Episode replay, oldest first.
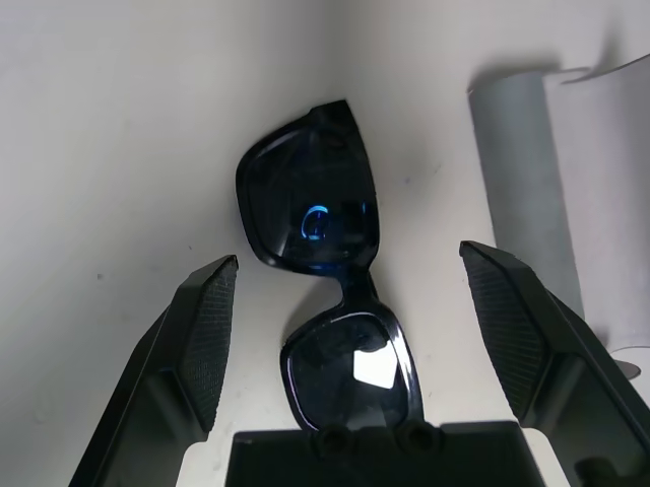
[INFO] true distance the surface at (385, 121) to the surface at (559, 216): 0.095 meters.
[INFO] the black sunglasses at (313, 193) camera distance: 0.170 meters.
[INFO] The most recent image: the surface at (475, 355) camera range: 0.207 meters.
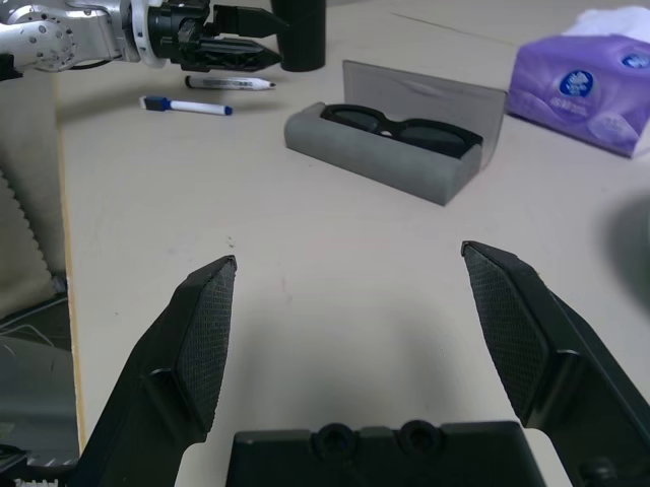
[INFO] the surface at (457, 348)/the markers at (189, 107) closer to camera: The surface at (457, 348).
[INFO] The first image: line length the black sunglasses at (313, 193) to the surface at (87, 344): 0.110 meters.
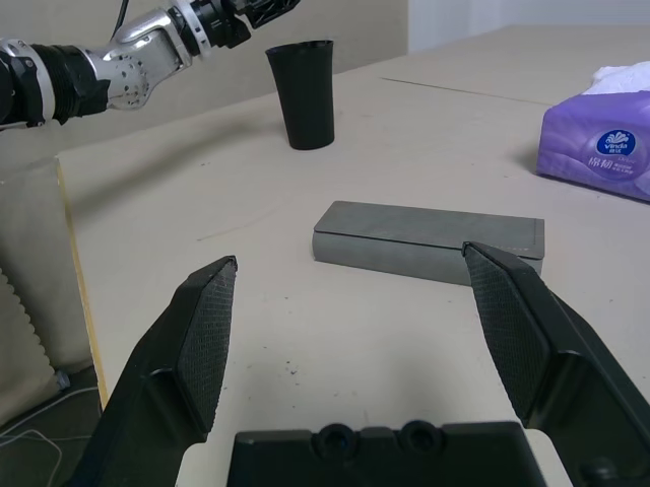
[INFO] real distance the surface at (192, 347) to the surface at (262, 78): 1.250 meters.
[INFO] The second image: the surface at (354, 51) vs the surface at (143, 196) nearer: The surface at (143, 196).
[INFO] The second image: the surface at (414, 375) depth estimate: 0.185 meters.
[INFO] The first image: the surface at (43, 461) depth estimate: 0.155 meters.
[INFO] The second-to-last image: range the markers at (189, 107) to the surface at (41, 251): 1.075 meters.
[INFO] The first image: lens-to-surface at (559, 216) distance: 0.190 meters.
